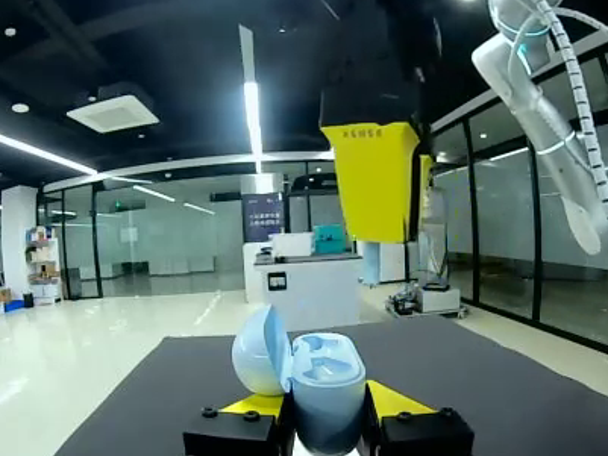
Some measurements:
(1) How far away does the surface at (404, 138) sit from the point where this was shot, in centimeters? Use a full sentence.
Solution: From where the picture was taken, the surface at (404, 138) is about 8.4cm away.
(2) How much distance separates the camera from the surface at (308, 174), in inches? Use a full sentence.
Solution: The depth of the surface at (308, 174) is 198.1in.
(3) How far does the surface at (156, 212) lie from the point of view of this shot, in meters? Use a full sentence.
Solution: Relative to the camera, the surface at (156, 212) sits at a depth of 4.937m.
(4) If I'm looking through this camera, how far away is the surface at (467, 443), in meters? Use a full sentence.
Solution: Looking through the camera, the surface at (467, 443) is about 0.061m away.
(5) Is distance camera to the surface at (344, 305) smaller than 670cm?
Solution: yes
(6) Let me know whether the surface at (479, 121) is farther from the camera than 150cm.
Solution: yes
